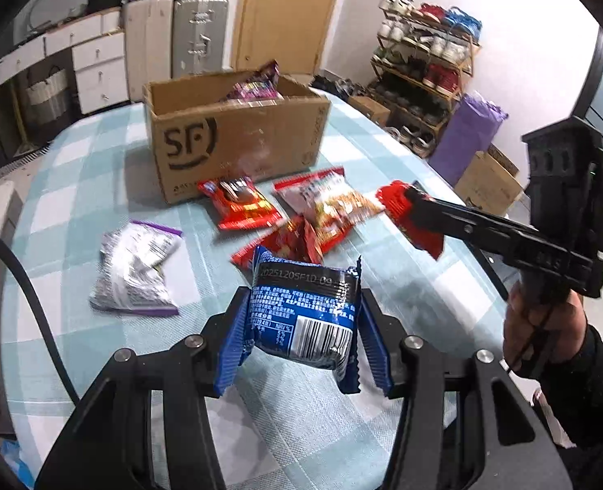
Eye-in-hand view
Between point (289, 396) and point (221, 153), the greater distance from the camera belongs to point (221, 153).
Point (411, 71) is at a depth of 1.23m.
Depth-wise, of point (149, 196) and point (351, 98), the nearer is point (149, 196).
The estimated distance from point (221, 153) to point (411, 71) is 1.62m.
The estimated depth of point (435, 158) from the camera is 1.34m.
